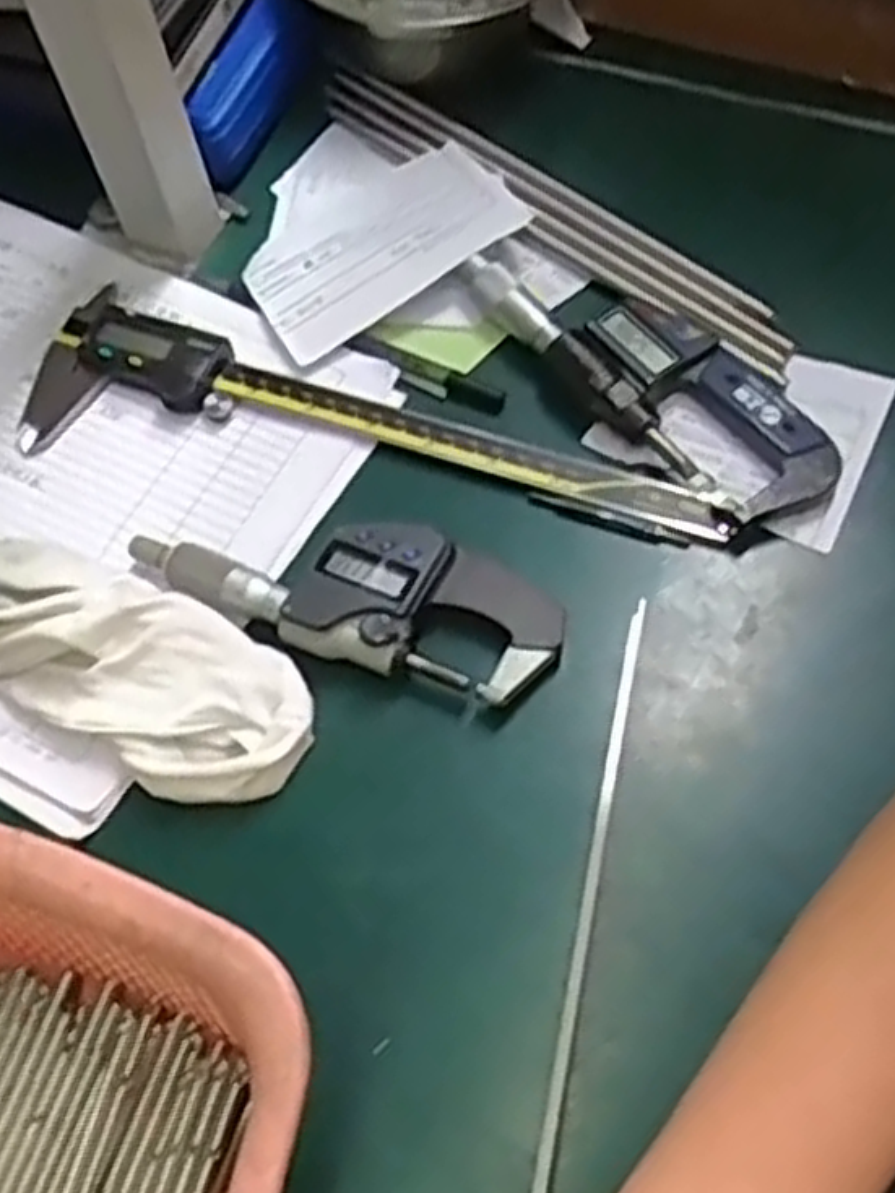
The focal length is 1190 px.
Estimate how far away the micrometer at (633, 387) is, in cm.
46.2
